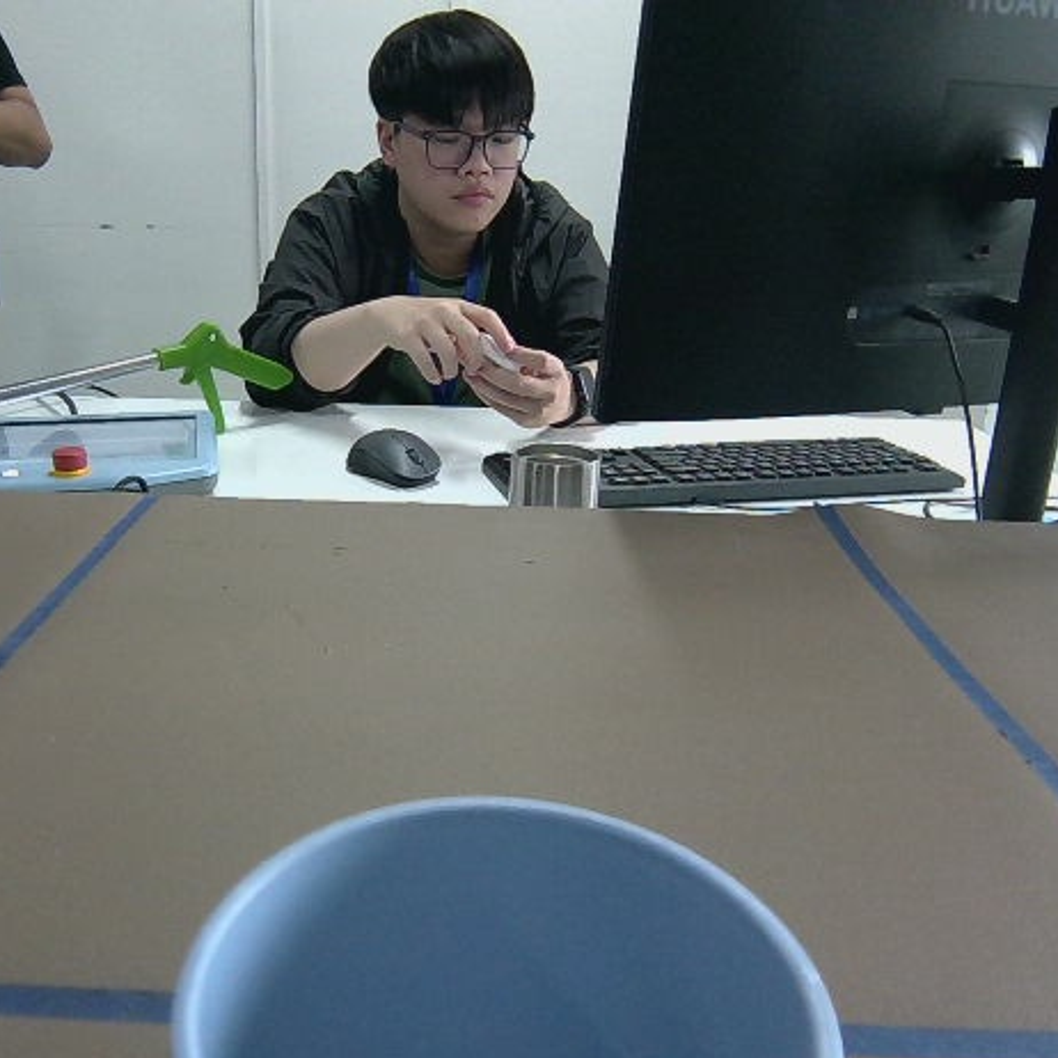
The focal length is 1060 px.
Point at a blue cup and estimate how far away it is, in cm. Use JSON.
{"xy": [454, 949], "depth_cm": 16.9}
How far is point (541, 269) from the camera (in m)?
1.36
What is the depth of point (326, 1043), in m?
0.17
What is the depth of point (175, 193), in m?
2.41
